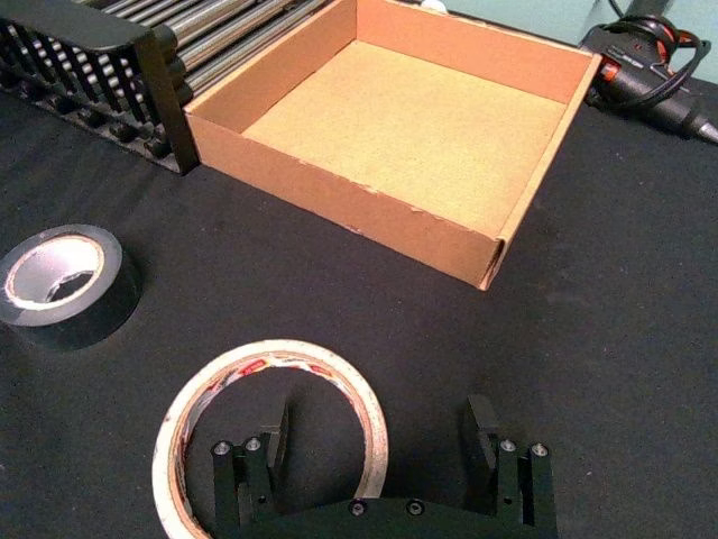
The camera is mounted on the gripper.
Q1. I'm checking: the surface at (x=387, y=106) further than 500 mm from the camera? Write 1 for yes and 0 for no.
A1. 0

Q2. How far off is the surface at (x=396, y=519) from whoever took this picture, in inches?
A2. 4.5

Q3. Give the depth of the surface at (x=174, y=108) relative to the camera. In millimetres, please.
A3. 248

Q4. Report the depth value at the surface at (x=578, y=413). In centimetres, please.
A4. 19.3

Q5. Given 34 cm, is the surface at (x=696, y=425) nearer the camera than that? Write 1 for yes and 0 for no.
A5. 1

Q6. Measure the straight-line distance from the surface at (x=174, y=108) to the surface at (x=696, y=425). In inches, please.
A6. 11.9

